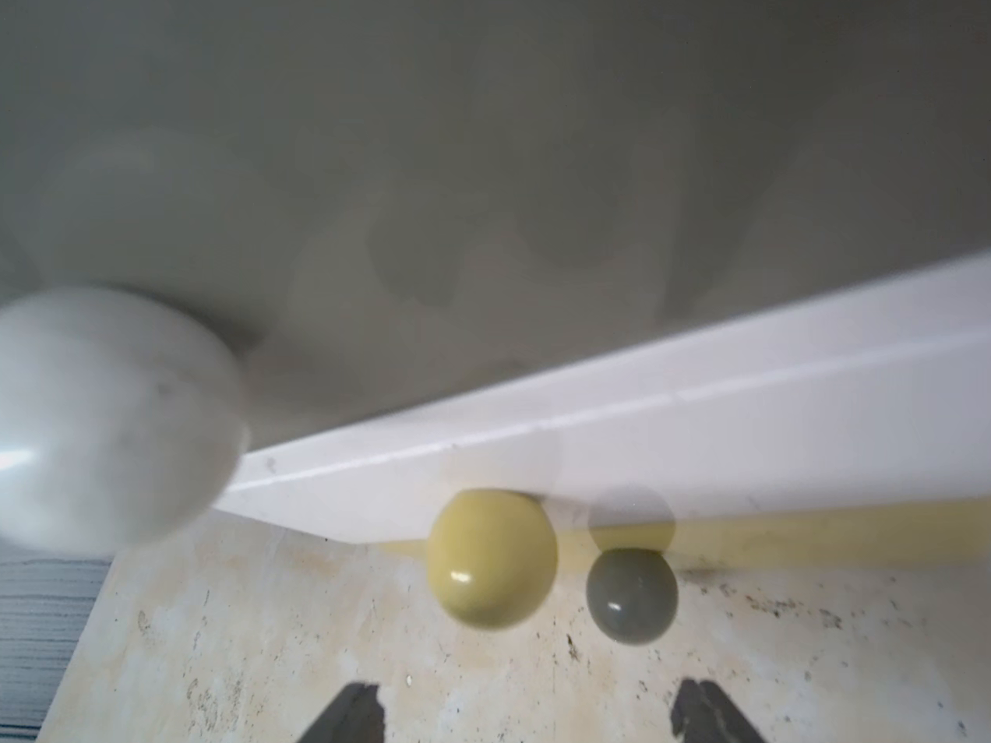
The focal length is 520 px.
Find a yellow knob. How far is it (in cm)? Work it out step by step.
Location: (494, 545)
Endpoints: (425, 559), (557, 559)
Size in pixels = 557 − 425 = 132 px
Physical size ≈ 2.8 cm
Distance from the camera = focal length × physical size / size in pixels = 520 × 2.8 / 132 = 11.0 cm
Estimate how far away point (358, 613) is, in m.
0.279
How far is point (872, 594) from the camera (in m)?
0.157
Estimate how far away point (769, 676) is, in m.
0.165
